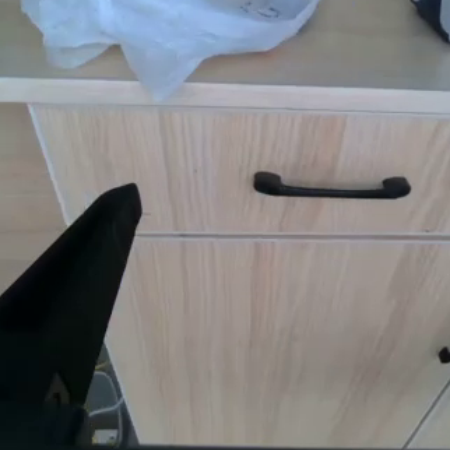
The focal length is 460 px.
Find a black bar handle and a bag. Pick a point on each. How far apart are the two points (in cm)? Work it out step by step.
Black bar handle: at (447, 354), depth ≈ 56.4 cm
Bag: at (224, 11), depth ≈ 29.5 cm
Offset in the image plane ≈ 38.8 cm
Depth offset = 56.4 - 29.5 = 26.9 cm
Total distance = √(offset in the image plane² + depth offset²) = √(38.8² + 26.9²) = 47.2 cm
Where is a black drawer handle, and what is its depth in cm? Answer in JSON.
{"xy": [394, 189], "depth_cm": 36.6}
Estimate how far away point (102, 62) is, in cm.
31.3
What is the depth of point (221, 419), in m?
0.67
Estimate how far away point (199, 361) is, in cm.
54.9
